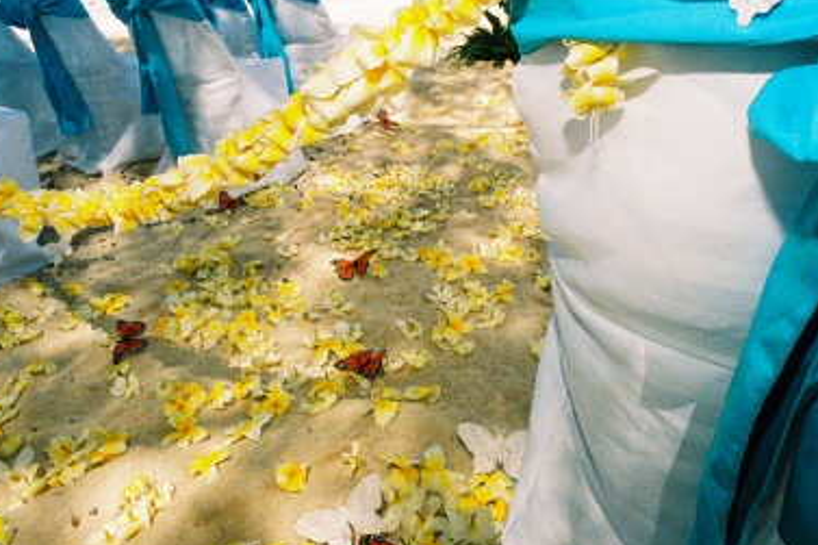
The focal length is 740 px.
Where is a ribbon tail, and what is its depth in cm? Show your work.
Location: (59, 83)
Endpoints: (35, 20), (81, 133)
Apparent span = √((81 − 35)² + (133 − 20)²) = 122 px
Physical span ≈ 44.6 cm
Depth = focal length × physical span / apparent span = 740 × 44.6 / 122 = 270.5 cm
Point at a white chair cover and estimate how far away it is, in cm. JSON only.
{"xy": [200, 68], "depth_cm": 248.6}
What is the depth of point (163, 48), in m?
2.442
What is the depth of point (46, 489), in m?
1.369
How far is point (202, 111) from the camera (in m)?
2.541
